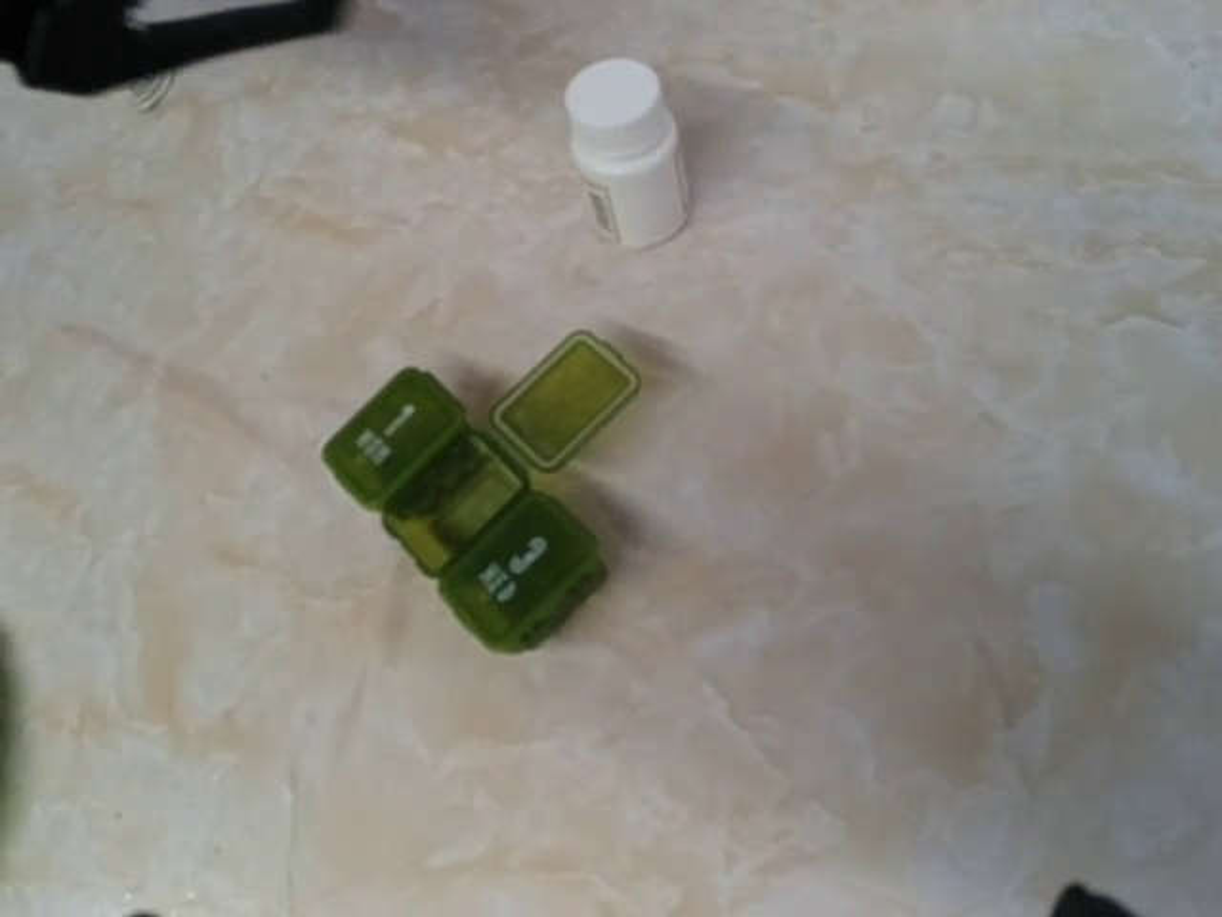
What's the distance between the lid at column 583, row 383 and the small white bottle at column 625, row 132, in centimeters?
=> 7.4 centimeters
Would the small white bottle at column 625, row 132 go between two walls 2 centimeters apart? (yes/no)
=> No
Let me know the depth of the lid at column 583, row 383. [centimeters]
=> 28.3 centimeters
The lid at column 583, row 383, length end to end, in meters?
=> 0.040 meters
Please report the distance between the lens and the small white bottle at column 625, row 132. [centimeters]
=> 27.6 centimeters
